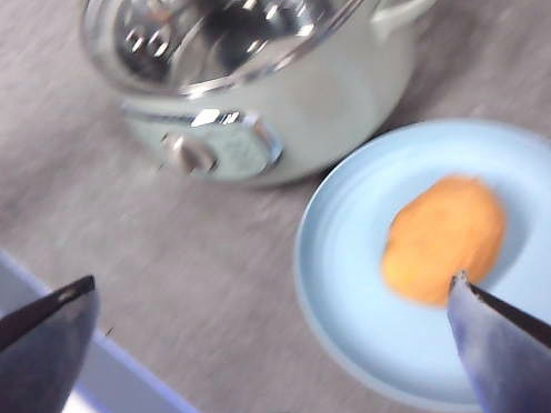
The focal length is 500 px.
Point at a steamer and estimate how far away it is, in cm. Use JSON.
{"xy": [267, 94], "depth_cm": 31.5}
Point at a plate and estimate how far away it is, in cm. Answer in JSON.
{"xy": [378, 329], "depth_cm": 33.2}
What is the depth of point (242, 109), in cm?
32.1
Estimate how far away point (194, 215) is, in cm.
43.6
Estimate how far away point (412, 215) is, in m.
0.307
